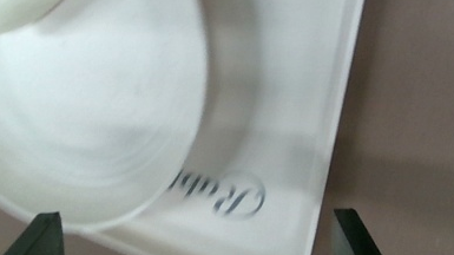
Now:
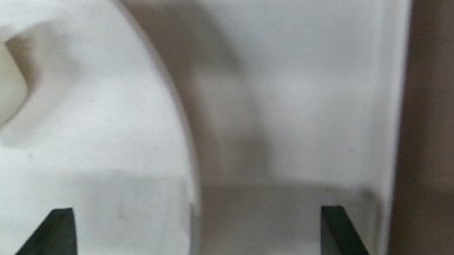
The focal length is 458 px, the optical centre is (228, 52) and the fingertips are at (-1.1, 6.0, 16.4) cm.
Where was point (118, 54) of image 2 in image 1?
out of view
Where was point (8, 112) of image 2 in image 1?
[54, 1]
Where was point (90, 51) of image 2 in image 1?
out of view
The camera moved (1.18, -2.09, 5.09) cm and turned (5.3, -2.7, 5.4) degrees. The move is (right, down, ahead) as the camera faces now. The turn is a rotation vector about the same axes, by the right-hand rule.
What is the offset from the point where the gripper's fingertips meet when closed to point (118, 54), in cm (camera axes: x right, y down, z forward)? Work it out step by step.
Same point in image 1: out of view, so can't triangulate
Estimated depth ~ 18.6 cm
Right of the camera = (x - centre x) * depth / focal length = (118 - 228) * 18.6 / 458 = -4.5 cm
Down from the camera = (y - centre y) * depth / focal length = (54 - 52) * 18.6 / 458 = 0.1 cm
Offset = (right, down, depth) - fingertips = (-4.5, 0.1, 18.6) - (-1.1, 6.0, 16.4) = (-3.4, -5.9, 2.2) cm
Would the fingertips close on that exact spot? no
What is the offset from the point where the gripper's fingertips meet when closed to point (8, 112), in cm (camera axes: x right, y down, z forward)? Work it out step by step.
Same point in image 1: (54, 1)
Lens distortion: small
Without the rotation = (54, 1) rotated by (-5.3, 2.7, -5.4) degrees = (77, 59)
Shift in x = 77 - 8 = 69 px
Pixels from centre = 77 - 228 = -151 px
Depth = (focal length * move right - pixels from centre * move ahead) / shift = (458 * 1.18 - (-151) * 5.09) / 69 = (540.44 - (-768.59)) / 69 = 1309.03 / 69 = 19.0 cm
Right of the camera = (x - centre x) * depth / focal length = (8 - 228) * 19.0 / 458 = -9.1 cm
Down from the camera = (y - centre y) * depth / focal length = (112 - 52) * 19.0 / 458 = 2.5 cm
Offset = (right, down, depth) - fingertips = (-9.1, 2.5, 19.0) - (-1.1, 6.0, 16.4) = (-8.0, -3.5, 2.6) cm
Would the fingertips close on that exact spot? no
